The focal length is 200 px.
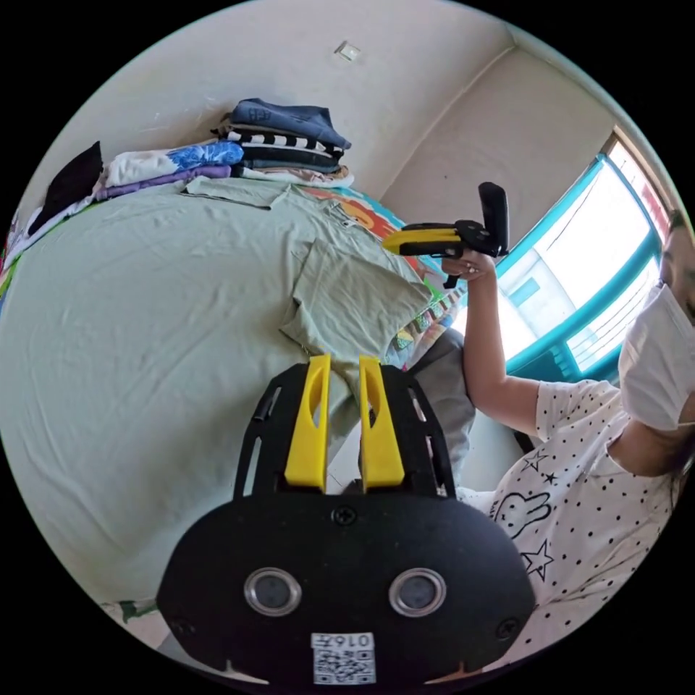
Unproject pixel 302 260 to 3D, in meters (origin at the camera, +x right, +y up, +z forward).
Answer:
(-0.090, 0.168, 0.344)

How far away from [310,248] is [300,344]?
0.787 ft

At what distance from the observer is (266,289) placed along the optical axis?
0.273 metres

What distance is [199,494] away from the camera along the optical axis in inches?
5.27

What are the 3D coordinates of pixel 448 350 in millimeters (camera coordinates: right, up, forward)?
(258, 10, 512)

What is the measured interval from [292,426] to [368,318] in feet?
0.893

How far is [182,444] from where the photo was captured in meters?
0.135

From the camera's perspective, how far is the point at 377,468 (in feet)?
0.207

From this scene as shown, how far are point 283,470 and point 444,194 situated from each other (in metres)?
1.997

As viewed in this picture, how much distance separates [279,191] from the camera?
48.9cm

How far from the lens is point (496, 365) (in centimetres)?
40.3

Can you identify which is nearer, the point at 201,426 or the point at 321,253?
the point at 201,426

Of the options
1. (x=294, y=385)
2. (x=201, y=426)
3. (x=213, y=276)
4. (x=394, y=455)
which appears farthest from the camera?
(x=213, y=276)

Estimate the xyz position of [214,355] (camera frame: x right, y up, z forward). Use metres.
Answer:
(-0.147, -0.002, 0.191)

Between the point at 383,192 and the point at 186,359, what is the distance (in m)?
1.991

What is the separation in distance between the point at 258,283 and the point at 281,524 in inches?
11.76

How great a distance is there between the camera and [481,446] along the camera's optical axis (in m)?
1.591

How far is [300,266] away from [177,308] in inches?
8.32

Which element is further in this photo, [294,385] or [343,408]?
[343,408]

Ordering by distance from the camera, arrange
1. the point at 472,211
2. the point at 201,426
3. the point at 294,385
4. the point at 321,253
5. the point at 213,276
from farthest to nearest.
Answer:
the point at 472,211 > the point at 321,253 > the point at 213,276 > the point at 201,426 > the point at 294,385

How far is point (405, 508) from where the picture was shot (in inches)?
1.82

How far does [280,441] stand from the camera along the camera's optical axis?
0.233 ft

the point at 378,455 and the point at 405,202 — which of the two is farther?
the point at 405,202
